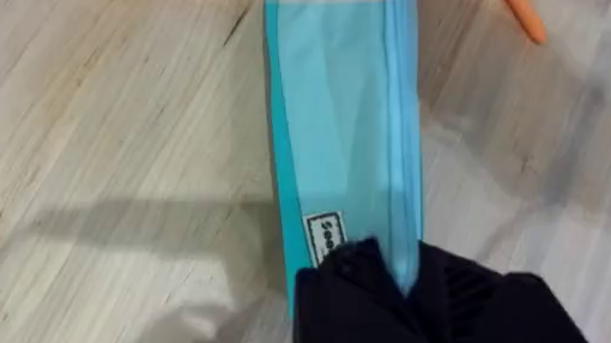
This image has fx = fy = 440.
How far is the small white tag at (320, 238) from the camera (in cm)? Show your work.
Real size ≈ 1.8 cm
Endpoints: (307, 241), (344, 234)
Size in pixels = √((344 − 307)² + (241 − 234)²) = 38 px
Distance from the camera = focal length × real size ÷ size in pixels = 440 × 1.8 ÷ 38 = 20.8 cm
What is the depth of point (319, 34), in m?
0.200
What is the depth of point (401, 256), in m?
0.173
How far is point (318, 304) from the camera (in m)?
0.148
